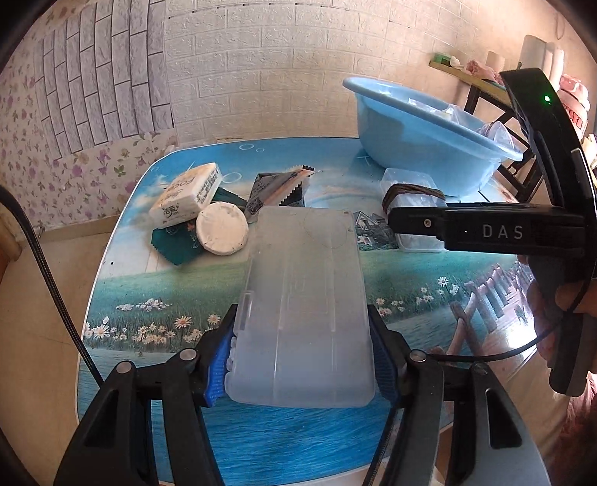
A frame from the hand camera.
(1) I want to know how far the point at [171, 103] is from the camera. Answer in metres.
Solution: About 0.569 metres.
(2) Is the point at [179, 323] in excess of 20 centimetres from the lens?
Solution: No.
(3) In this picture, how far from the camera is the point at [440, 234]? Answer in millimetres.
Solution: About 116 millimetres.
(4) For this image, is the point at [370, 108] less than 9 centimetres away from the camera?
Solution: No.
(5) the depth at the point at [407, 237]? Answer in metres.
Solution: About 0.165 metres.
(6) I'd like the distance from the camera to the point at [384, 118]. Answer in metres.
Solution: About 0.197 metres.
